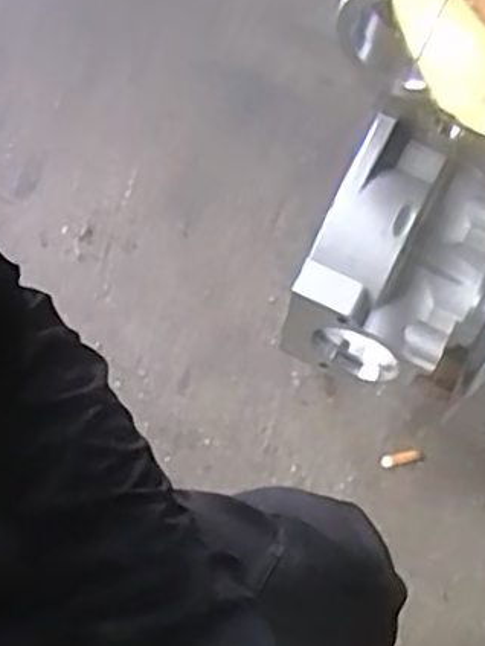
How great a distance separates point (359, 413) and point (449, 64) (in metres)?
0.505

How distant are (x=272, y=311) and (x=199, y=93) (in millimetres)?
325

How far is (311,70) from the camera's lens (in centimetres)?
122.6

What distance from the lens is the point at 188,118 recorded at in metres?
1.192

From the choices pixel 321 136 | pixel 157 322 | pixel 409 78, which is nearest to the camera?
pixel 409 78

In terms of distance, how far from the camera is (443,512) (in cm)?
99.5

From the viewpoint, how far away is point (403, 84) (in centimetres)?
74.3

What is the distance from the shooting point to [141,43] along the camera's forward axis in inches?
48.78

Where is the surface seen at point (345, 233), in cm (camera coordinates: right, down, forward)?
(8.1, -7.0, 75.4)

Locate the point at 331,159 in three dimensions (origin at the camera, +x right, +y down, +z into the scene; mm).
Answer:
(108, -200, 1173)

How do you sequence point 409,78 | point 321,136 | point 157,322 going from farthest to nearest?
1. point 321,136
2. point 157,322
3. point 409,78

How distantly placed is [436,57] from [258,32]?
0.697m

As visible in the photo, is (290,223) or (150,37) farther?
(150,37)

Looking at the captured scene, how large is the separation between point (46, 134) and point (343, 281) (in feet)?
1.774

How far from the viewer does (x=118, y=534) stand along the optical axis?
1.289ft

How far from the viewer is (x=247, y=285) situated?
1087 millimetres

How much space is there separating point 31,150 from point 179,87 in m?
0.217

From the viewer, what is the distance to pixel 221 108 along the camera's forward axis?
1.209 m

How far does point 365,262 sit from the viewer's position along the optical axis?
2.463ft

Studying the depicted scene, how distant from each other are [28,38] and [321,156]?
40.8 cm

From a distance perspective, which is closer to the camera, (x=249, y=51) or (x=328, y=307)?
(x=328, y=307)

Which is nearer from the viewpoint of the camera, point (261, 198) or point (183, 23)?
point (261, 198)

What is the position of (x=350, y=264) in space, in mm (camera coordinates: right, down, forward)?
(85, -46, 751)
